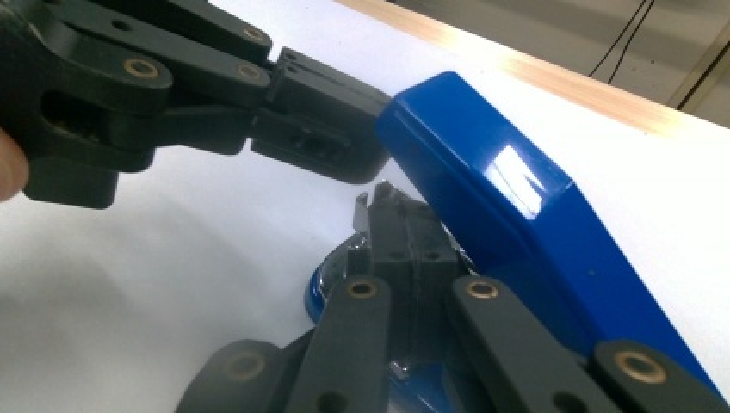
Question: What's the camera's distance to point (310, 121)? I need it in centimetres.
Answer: 9.6

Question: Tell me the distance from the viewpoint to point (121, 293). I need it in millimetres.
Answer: 135

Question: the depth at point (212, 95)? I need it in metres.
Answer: 0.088

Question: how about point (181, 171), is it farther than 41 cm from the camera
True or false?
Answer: false

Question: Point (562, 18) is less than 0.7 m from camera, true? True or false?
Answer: false

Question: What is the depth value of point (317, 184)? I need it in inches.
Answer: 7.1

